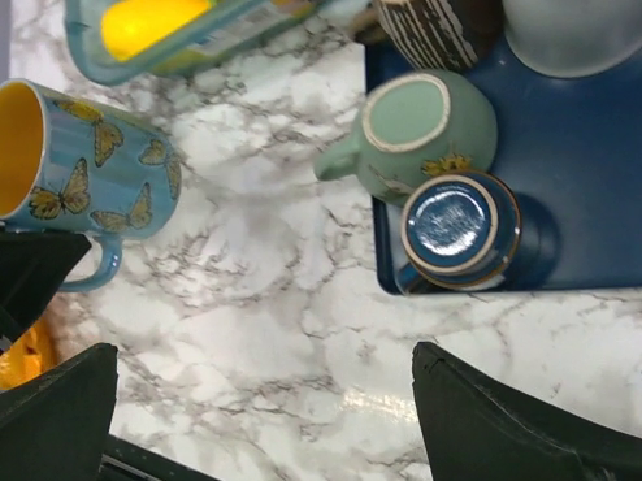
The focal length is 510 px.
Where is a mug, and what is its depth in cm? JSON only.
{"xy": [60, 161], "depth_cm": 29.4}
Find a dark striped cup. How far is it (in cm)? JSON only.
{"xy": [441, 18], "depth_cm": 27.6}
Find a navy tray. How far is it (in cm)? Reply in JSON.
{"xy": [597, 148], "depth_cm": 28.9}
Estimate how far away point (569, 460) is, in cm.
6.6
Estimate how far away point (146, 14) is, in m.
0.423
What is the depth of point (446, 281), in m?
0.272
